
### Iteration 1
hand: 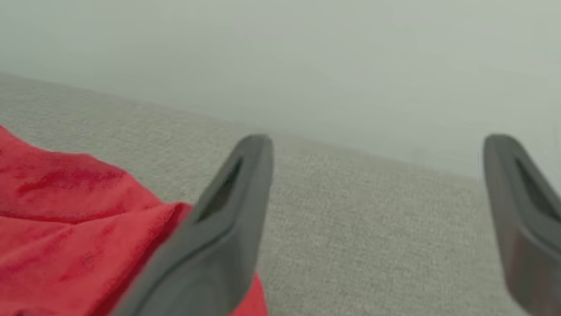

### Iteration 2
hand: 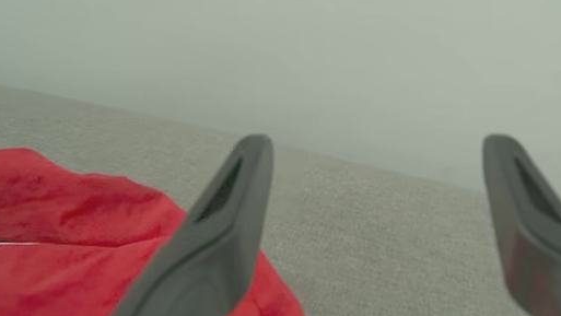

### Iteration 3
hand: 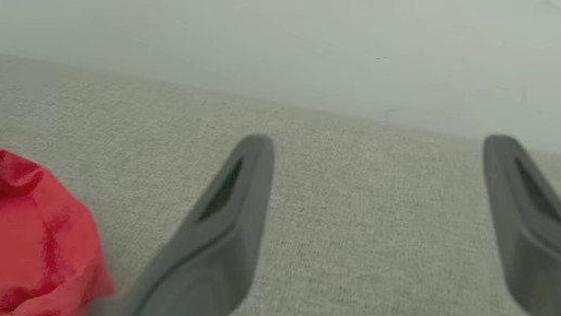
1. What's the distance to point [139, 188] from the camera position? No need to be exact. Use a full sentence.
The camera depth at point [139, 188] is 32 cm.
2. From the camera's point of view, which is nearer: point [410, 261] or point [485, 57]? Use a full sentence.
Between point [410, 261] and point [485, 57], the one that comes first in depth is point [410, 261].
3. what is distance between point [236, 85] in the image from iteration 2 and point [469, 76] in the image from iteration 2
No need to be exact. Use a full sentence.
In the real scene, point [236, 85] in the image from iteration 2 and point [469, 76] in the image from iteration 2 are separated by 28 cm, point to point.
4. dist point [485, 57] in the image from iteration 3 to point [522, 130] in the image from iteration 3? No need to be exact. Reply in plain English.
Straight-line distance, point [485, 57] in the image from iteration 3 to point [522, 130] in the image from iteration 3: 10 cm.
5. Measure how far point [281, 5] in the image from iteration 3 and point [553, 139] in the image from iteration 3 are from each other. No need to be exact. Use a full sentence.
The 3D distance between point [281, 5] in the image from iteration 3 and point [553, 139] in the image from iteration 3 comes to 34 cm.
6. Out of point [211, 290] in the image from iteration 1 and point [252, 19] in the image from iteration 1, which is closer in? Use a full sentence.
Comparing point [211, 290] in the image from iteration 1 with point [252, 19] in the image from iteration 1, the nearer to the camera is point [211, 290] in the image from iteration 1.
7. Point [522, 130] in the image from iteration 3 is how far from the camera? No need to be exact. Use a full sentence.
Judging by eye, point [522, 130] in the image from iteration 3 is 58 cm from the camera.
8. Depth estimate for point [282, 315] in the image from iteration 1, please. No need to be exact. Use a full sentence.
Along the camera's viewing axis, point [282, 315] in the image from iteration 1 is 28 cm out.
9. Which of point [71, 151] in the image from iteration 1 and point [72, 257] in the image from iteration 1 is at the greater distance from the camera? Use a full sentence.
Checking point [71, 151] in the image from iteration 1 against point [72, 257] in the image from iteration 1, the farther from the camera turns out to be point [71, 151] in the image from iteration 1.
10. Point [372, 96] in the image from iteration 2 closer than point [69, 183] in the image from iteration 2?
no
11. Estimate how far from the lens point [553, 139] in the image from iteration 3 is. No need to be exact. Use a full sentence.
Point [553, 139] in the image from iteration 3 lies at roughly 58 cm from the camera.
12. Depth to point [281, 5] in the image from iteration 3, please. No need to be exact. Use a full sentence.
The camera depth at point [281, 5] in the image from iteration 3 is 59 cm.
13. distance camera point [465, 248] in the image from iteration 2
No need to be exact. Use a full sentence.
Point [465, 248] in the image from iteration 2 has a depth from the camera of 35 cm.
